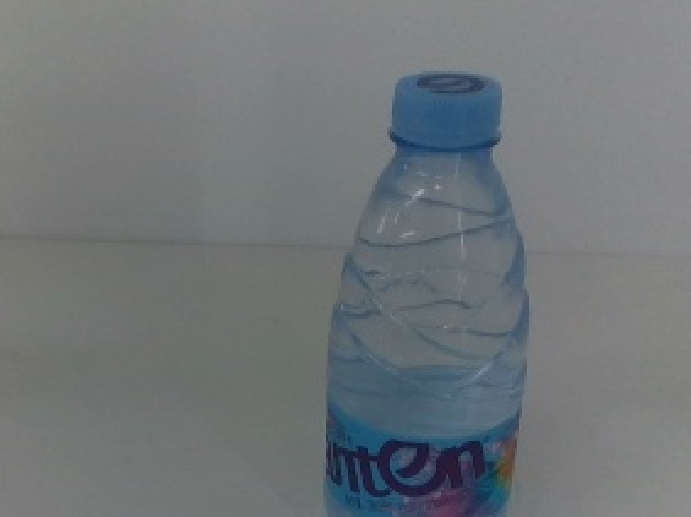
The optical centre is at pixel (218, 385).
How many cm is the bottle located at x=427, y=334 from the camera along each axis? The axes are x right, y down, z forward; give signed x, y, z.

6.4, -1.6, 33.9

